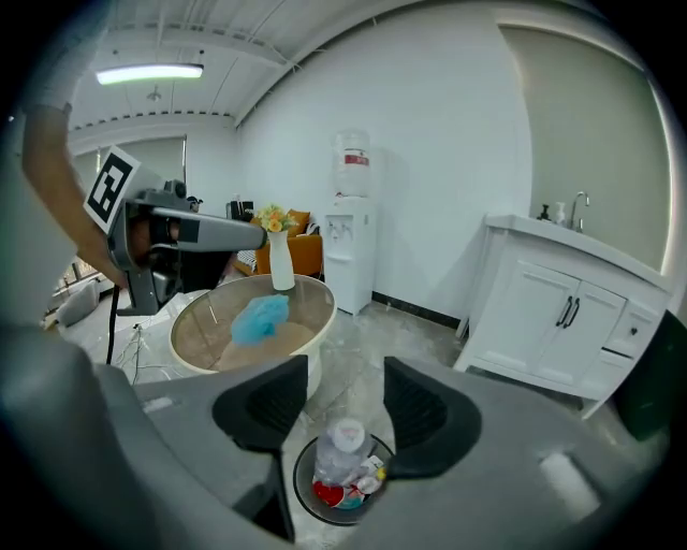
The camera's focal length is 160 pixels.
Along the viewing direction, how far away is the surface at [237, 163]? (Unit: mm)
2646 millimetres

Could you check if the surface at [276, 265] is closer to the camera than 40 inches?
yes

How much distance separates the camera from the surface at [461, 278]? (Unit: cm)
94.1 centimetres

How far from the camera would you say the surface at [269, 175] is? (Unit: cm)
205.9 centimetres

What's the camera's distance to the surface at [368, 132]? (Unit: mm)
1030 millimetres

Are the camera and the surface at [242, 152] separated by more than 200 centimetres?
yes

